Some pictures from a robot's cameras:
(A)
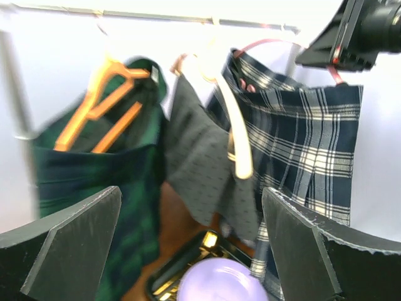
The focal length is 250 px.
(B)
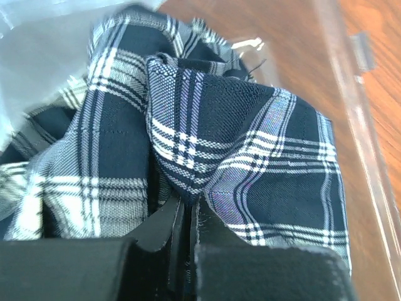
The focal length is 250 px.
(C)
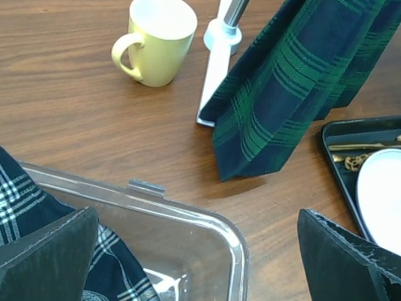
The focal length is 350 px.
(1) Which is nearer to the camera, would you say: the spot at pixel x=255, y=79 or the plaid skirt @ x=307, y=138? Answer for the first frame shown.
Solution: the plaid skirt @ x=307, y=138
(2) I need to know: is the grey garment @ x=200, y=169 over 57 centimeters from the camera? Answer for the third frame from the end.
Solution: no
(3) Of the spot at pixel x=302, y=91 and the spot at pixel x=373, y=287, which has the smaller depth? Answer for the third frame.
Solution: the spot at pixel x=373, y=287
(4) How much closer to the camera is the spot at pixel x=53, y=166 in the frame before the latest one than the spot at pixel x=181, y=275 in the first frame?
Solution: 48 centimeters
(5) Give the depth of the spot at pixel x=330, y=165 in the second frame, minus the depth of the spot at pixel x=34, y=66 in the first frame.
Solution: -35 centimeters
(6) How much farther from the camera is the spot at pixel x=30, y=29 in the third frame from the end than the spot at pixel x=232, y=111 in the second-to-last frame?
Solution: 34 centimeters
